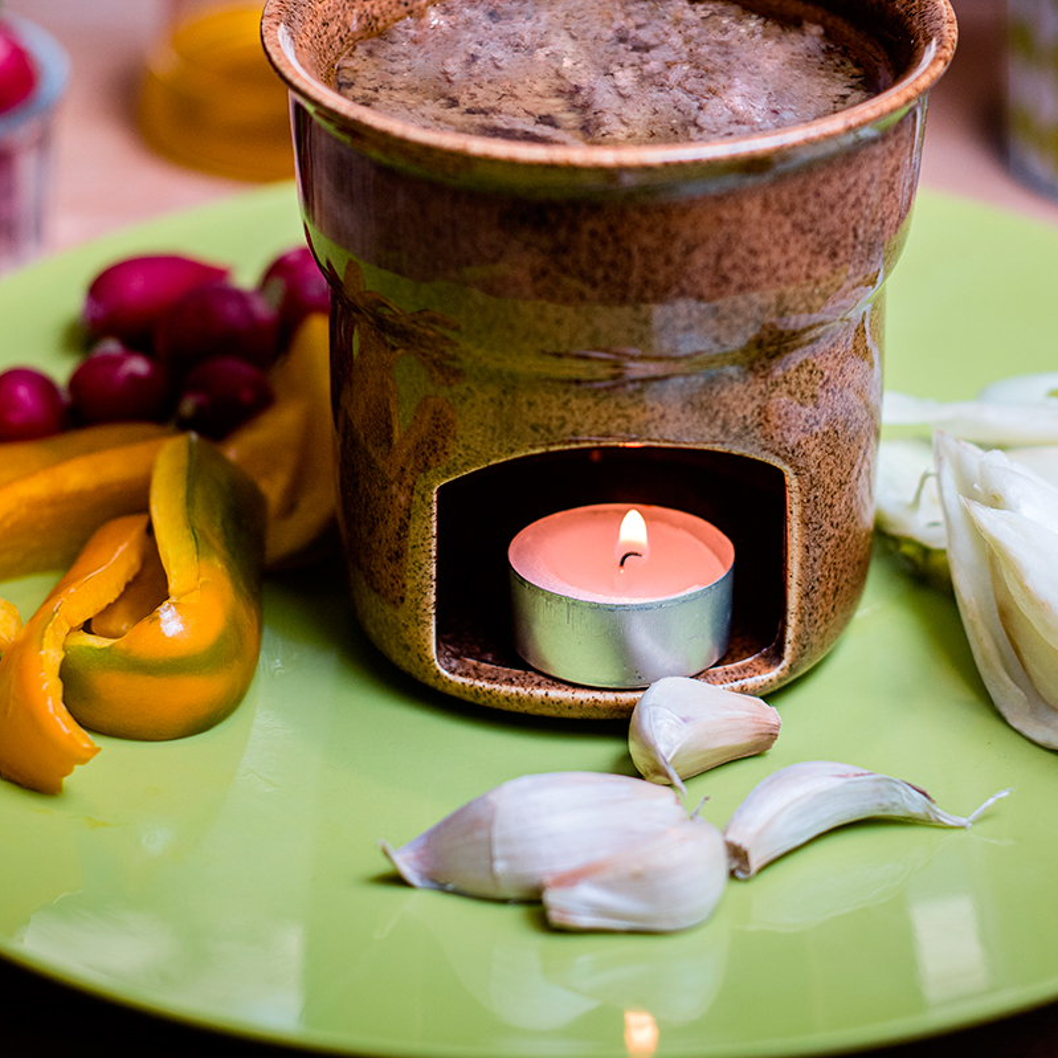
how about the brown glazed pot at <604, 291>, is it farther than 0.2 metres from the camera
Yes
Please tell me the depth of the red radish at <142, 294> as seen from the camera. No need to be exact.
0.54 metres
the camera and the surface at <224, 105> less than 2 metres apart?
Yes
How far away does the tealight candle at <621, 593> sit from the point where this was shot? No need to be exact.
0.44 metres
